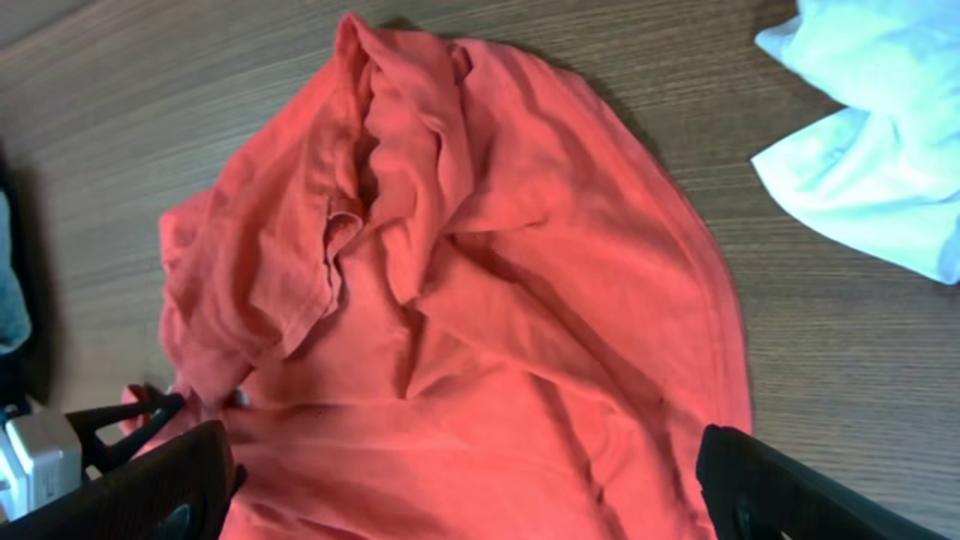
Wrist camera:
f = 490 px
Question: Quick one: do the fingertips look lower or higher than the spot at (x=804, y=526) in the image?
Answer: The fingertips are higher in the image.

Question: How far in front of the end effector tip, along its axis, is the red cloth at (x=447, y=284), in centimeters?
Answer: Looks like 19.1 centimeters.

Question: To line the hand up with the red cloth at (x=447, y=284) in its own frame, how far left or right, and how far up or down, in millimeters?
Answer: Go 18 millimeters to the left and 59 millimeters down.

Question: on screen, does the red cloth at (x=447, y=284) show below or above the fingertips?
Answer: In the image, the red cloth at (x=447, y=284) is above the fingertips.

